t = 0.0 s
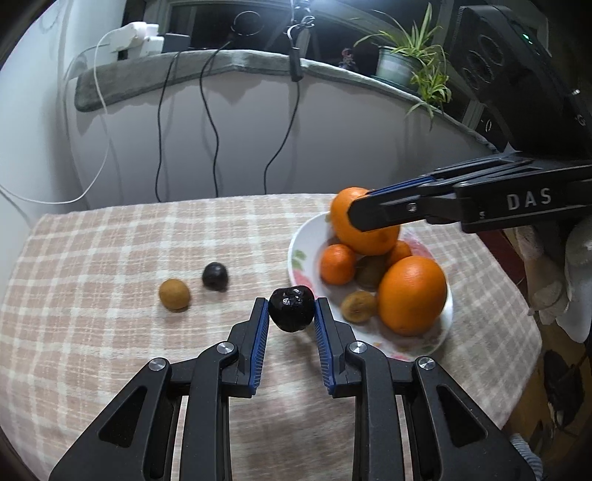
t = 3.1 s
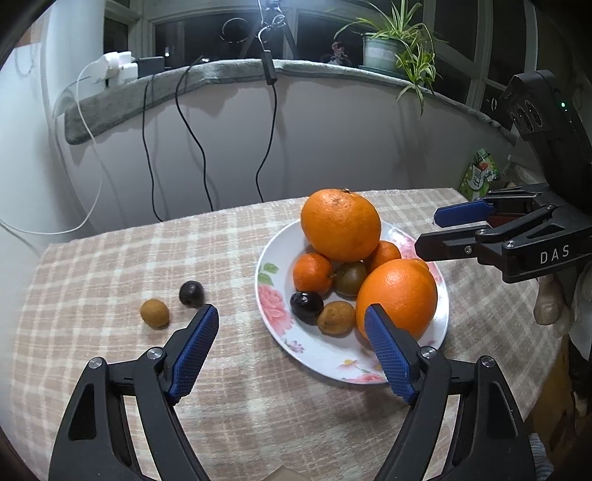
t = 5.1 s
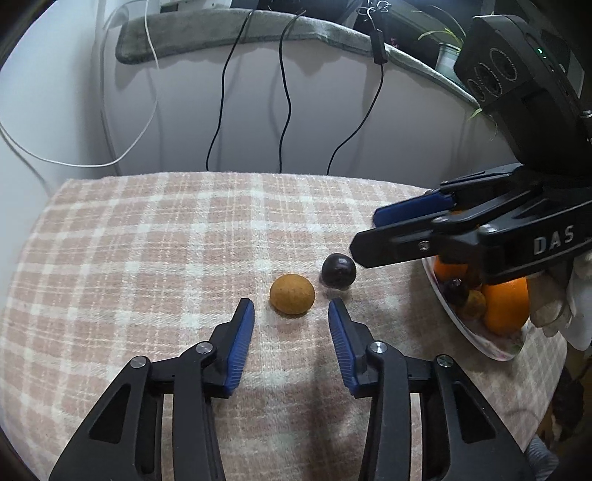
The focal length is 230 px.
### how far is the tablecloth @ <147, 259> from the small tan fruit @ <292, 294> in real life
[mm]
107

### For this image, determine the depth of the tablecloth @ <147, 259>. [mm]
142

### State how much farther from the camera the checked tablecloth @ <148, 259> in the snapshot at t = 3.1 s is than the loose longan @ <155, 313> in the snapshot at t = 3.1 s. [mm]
61

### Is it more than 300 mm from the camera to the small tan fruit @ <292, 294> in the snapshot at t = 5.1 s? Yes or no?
no

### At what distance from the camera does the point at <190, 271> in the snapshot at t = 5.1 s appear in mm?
146

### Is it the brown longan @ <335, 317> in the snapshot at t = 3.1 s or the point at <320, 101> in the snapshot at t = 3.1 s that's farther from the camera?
point at <320, 101> in the snapshot at t = 3.1 s

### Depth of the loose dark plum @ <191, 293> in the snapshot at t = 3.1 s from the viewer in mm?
184

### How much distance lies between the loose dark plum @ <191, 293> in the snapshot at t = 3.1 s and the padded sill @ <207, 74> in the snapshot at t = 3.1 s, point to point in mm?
343

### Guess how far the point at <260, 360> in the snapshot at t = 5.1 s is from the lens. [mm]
119

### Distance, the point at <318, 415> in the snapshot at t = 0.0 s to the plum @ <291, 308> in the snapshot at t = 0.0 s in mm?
96

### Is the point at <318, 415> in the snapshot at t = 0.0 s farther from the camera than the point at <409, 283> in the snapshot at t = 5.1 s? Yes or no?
no

